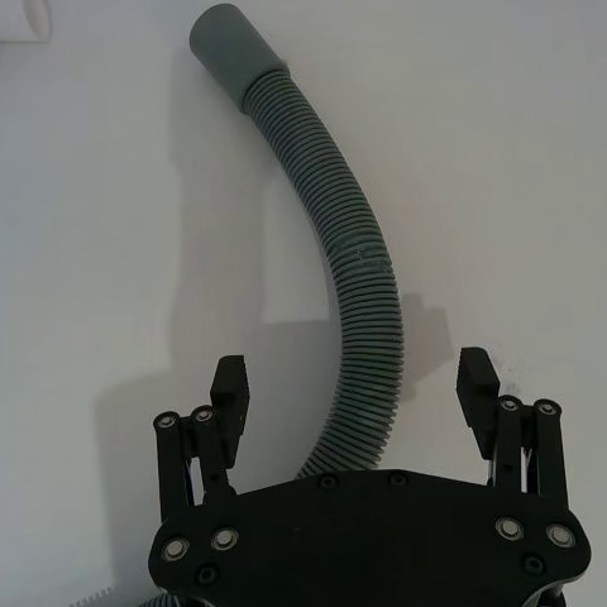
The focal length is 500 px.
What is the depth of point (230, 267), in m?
0.195
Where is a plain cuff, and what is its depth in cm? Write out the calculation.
Pixel: (228, 43)
Endpoints: (209, 72), (257, 32)
Apparent size = sqrt((257 - 209)^2 + (72 - 32)^2) = 62 px
True size ≈ 2.5 cm
Depth = focal length * true size / apparent size = 500 * 2.5 / 62 = 20.2 cm
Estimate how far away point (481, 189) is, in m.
0.195
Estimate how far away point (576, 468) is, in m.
0.189
